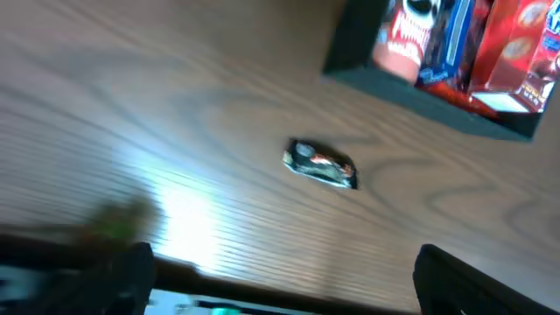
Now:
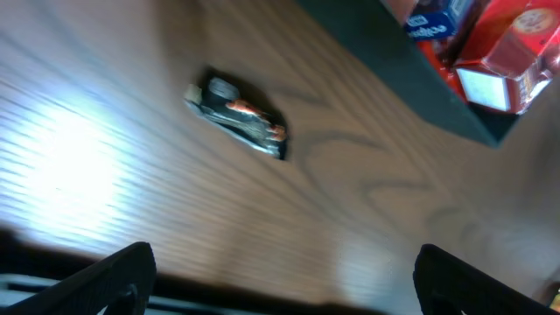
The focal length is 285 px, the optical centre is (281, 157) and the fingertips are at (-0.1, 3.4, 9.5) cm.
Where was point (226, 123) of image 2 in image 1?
[310, 171]
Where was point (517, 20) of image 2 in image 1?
[504, 51]
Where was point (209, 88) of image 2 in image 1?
[296, 151]
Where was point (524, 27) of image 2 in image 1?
[511, 55]
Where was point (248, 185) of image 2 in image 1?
[333, 214]
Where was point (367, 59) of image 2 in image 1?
[399, 104]
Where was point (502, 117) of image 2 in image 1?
[526, 117]
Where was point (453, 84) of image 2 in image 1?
[476, 102]
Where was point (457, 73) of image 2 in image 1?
[473, 96]
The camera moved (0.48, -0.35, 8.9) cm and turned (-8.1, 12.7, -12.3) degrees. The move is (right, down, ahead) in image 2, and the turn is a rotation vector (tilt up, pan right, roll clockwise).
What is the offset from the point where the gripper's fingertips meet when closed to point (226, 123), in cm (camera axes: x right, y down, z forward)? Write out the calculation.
In image 1: (310, 171)
Lens distortion: small
With the camera's turn undone = (310, 171) rotated by (8.1, -12.7, 12.3) degrees = (248, 130)
Disparity in x = 248 - 226 = 22 px
Pixels from centre = 248 - 281 = -33 px
Depth = (focal length * move right - pixels from centre * move ahead) / disparity = (285 * 0.48 - (-33) * 8.9) / 22 = (136.8 - (-293.7)) / 22 = 430.5 / 22 = 19.6 cm
Right of the camera = (x - centre x) * depth / focal length = (226 - 281) * 19.6 / 285 = -3.8 cm
Down from the camera = (y - centre y) * depth / focal length = (123 - 157) * 19.6 / 285 = -2.3 cm
From the fingertips = (right, down, depth) - fingertips = (-3.8, -2.3, 19.6) - (-0.1, 3.4, 9.5) = (-3.7, -5.7, 10.1) cm
Between the fingers? no
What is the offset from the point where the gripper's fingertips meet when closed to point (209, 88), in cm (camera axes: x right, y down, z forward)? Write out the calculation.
In image 1: (296, 151)
Lens distortion: small
With the camera's turn undone = (296, 151) rotated by (8.1, -12.7, 12.3) degrees = (238, 107)
Disparity in x = 238 - 209 = 29 px
Pixels from centre = 238 - 281 = -43 px
Depth = (focal length * move right - pixels from centre * move ahead) / disparity = (285 * 0.48 - (-43) * 8.9) / 29 = (136.8 - (-382.7)) / 29 = 519.5 / 29 = 17.9 cm
Right of the camera = (x - centre x) * depth / focal length = (209 - 281) * 17.9 / 285 = -4.5 cm
Down from the camera = (y - centre y) * depth / focal length = (88 - 157) * 17.9 / 285 = -4.3 cm
From the fingertips = (right, down, depth) - fingertips = (-4.5, -4.3, 17.9) - (-0.1, 3.4, 9.5) = (-4.4, -7.7, 8.4) cm
Between the fingers? no
